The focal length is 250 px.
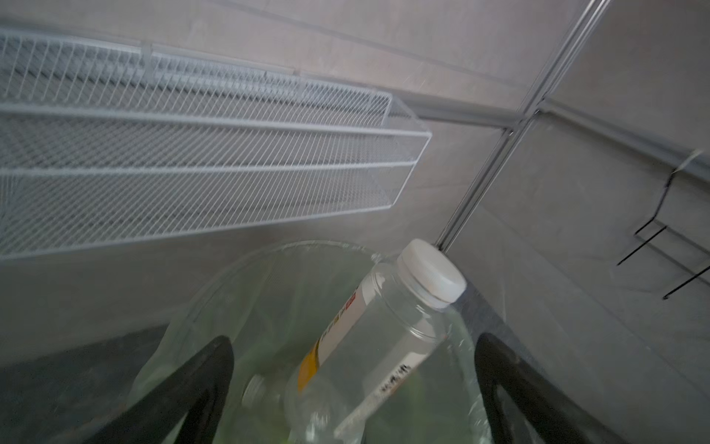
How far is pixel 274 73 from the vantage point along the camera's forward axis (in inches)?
11.88

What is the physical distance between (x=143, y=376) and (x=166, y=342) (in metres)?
0.022

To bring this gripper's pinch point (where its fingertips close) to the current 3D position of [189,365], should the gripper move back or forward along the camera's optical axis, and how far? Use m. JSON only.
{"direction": "back", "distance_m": 0.018}

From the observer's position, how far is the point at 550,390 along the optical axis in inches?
2.56

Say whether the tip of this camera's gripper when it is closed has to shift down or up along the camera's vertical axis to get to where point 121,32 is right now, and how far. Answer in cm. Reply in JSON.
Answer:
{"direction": "up", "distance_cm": 20.9}

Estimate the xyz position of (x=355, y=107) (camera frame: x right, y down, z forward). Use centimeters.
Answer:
(0.0, -14.6, 37.9)

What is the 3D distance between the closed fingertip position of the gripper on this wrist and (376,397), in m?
0.115

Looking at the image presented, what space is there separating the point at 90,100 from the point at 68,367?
15.43 inches

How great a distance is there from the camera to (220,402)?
0.088 meters

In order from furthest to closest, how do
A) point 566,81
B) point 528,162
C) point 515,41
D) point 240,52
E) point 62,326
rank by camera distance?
1. point 528,162
2. point 566,81
3. point 515,41
4. point 62,326
5. point 240,52

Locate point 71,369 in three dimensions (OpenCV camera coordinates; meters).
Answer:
(-0.429, 0.226, 0.376)

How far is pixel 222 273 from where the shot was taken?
24.8cm

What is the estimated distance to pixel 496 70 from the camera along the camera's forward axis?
0.498 metres

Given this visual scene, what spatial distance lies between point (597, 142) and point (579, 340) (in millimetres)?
428

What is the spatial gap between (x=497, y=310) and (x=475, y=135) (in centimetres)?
48.6

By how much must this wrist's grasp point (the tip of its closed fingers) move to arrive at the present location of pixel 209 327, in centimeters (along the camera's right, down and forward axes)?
(-13.4, 5.0, 13.5)

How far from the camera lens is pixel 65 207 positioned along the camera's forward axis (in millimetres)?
243

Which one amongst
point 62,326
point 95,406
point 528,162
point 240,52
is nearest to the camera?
point 240,52

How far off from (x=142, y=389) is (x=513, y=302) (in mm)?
813

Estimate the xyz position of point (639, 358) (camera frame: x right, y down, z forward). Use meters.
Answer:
(0.581, 0.283, 0.507)

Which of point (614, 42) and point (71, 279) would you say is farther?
point (614, 42)

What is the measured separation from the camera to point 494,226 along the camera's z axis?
729 millimetres

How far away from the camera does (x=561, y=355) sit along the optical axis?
620 millimetres

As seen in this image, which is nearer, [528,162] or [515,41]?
[515,41]

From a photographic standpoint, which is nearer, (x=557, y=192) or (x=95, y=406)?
(x=95, y=406)

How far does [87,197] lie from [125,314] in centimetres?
28.0

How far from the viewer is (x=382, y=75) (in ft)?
1.284
